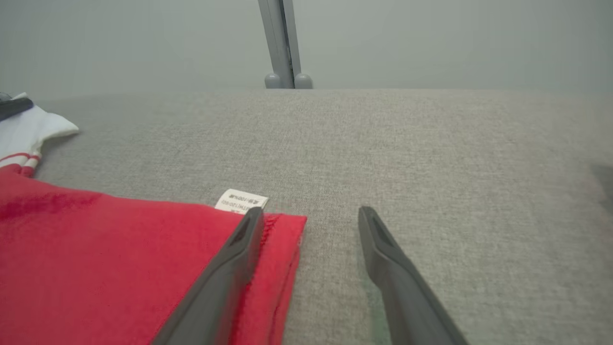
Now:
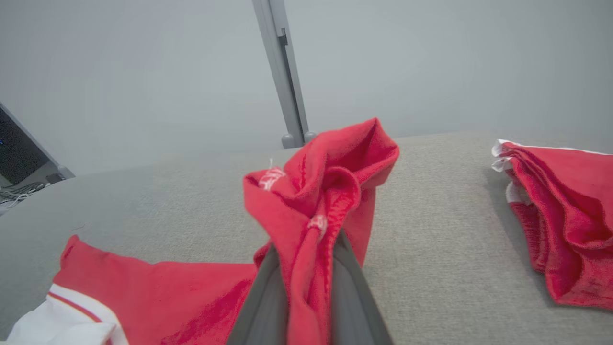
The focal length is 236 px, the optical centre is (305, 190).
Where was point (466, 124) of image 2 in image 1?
[507, 88]
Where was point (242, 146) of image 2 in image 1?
[214, 86]
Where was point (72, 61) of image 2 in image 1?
out of view
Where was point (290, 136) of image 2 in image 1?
[276, 76]
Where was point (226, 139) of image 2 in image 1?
[193, 74]
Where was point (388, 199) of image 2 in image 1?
[408, 209]
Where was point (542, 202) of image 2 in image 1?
out of view
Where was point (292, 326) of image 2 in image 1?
moved
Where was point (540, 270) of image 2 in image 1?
out of view
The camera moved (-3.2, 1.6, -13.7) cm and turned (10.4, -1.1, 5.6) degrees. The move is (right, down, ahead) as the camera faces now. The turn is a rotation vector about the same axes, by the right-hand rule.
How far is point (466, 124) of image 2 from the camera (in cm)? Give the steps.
Same point in image 1: (507, 88)
Lens distortion: too large to triangulate
Estimated depth ≈ 62.5 cm
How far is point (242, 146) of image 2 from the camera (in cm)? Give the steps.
Same point in image 1: (214, 86)
Lens distortion: small
With the camera's turn undone = (214, 86) rotated by (-10.4, 1.1, -5.6) degrees = (217, 143)
Shift in x = 217 - 242 = -25 px
Pixels from centre = 217 - 305 = -88 px
Depth = (focal length · move right - pixels from centre · move ahead) / shift = (236 · (-3.2) - (-88) · (-13.7)) / (-25) = (-755.2 - 1205.6) / (-25) = -1960.8 / (-25) = 78.4 cm
